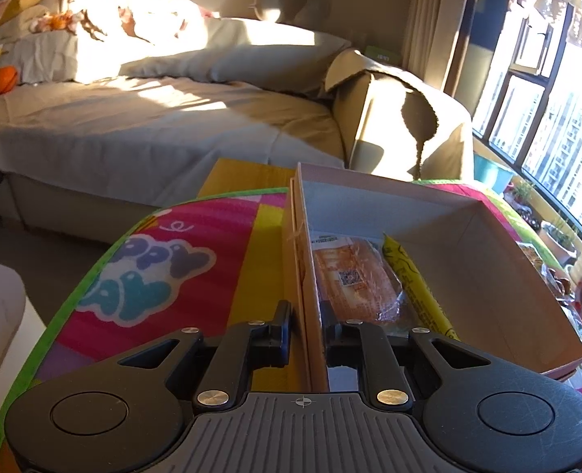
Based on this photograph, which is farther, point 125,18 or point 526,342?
point 125,18

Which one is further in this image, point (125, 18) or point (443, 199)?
point (125, 18)

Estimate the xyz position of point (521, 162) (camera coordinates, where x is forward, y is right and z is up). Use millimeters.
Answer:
(2282, 2237, 725)

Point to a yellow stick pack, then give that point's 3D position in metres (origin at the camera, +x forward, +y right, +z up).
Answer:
(419,289), at (0.206, 0.094, -0.039)

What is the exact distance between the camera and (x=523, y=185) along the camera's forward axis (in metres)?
1.921

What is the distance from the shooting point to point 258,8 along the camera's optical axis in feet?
3.327

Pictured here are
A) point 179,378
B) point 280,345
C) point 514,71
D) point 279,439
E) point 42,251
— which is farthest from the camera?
point 514,71

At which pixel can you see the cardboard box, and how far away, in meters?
(464, 252), 0.265 meters

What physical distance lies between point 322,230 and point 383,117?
0.454m

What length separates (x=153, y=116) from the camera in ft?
2.236

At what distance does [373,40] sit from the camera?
109.1 cm

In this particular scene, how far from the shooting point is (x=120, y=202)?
0.713m

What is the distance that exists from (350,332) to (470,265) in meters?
0.222

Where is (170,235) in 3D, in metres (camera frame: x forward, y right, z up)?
(0.235, -0.098, 0.001)

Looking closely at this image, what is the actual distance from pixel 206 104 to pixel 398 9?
0.963 metres

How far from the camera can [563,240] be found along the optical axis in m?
1.469

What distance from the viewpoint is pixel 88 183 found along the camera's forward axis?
677 mm

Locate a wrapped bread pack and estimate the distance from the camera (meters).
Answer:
(356, 281), 0.193 meters

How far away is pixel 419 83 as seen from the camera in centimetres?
59.9

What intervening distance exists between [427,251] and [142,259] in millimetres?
249
